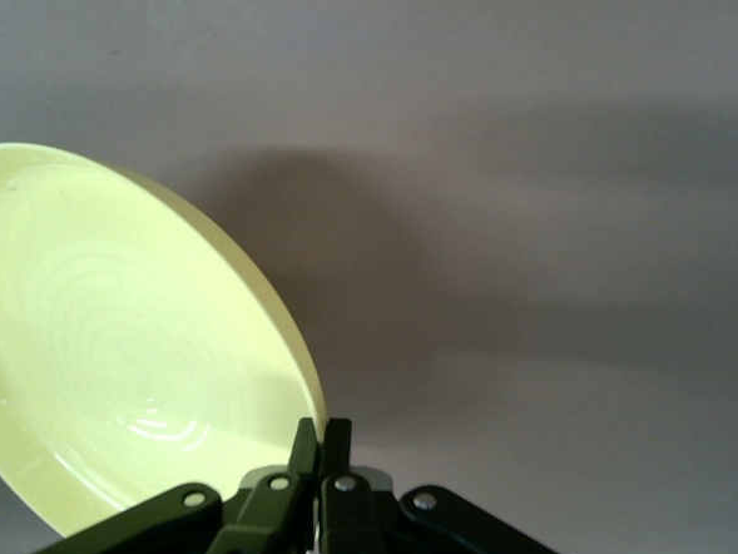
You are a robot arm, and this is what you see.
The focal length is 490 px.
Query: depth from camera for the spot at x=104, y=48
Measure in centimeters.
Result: 23.8
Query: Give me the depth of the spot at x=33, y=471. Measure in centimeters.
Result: 20.8
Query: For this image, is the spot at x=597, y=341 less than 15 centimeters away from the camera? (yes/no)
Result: No.
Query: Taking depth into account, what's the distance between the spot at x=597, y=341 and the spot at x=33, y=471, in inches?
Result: 10.9
